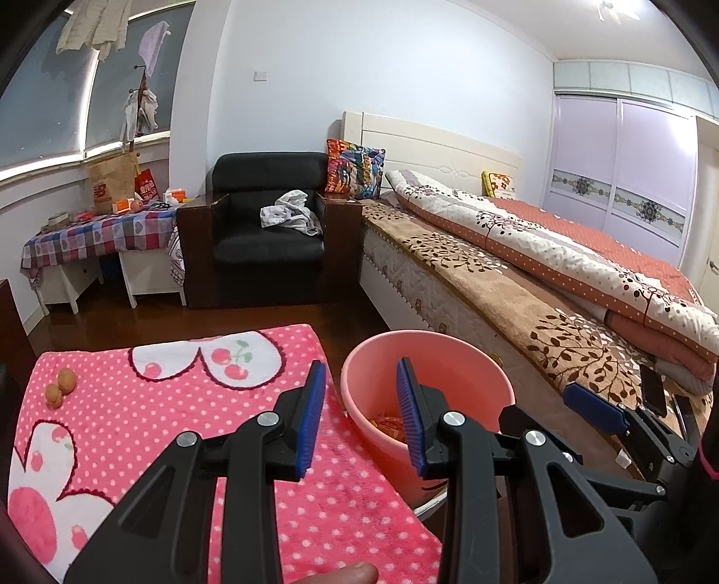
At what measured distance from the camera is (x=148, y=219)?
1.006 meters

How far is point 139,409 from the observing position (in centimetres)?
24.3

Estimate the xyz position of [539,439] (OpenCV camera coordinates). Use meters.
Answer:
(0.054, 0.043, 0.062)

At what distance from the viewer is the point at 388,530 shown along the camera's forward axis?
176 mm

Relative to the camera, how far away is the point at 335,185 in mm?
1579

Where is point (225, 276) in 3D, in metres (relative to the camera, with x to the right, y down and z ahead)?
(-0.657, -0.096, 1.232)

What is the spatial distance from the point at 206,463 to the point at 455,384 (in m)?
0.411

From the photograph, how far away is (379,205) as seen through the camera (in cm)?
153.9

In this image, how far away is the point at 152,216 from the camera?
102.0 cm

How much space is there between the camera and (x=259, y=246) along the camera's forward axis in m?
1.240

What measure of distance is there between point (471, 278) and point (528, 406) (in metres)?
0.371

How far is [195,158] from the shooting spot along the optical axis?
55.89 inches

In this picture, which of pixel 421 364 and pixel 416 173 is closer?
pixel 421 364

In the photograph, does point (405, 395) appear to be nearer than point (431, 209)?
Yes

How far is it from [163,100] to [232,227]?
1.208 metres

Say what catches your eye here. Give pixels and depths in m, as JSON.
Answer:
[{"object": "pink dotted blanket", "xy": [142, 426], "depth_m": 0.225}]

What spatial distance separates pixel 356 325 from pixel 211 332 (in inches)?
27.52

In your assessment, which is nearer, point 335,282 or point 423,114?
point 335,282
